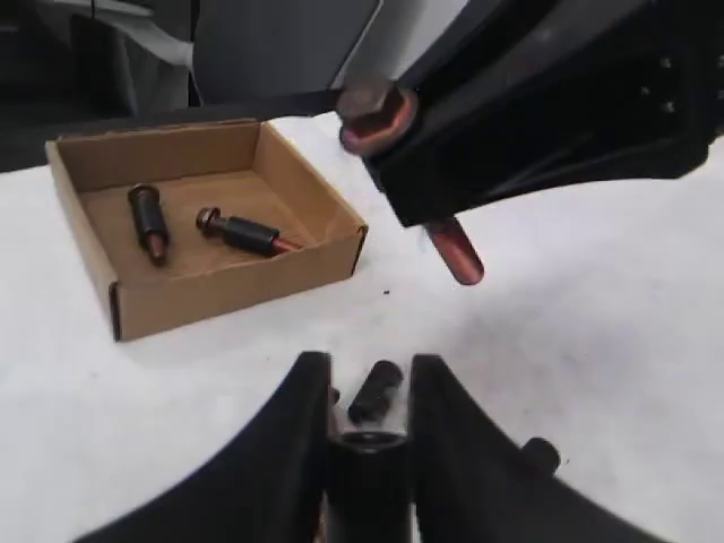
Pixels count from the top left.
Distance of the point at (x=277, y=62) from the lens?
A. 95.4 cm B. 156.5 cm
A.
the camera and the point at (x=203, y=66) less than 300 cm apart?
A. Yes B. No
A.
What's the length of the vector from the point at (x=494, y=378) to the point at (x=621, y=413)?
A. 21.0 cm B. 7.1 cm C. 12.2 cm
B.
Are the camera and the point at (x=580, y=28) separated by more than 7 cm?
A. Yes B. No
A.
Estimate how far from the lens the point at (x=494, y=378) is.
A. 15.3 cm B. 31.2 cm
B.
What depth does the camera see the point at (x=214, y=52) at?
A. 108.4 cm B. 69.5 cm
A.
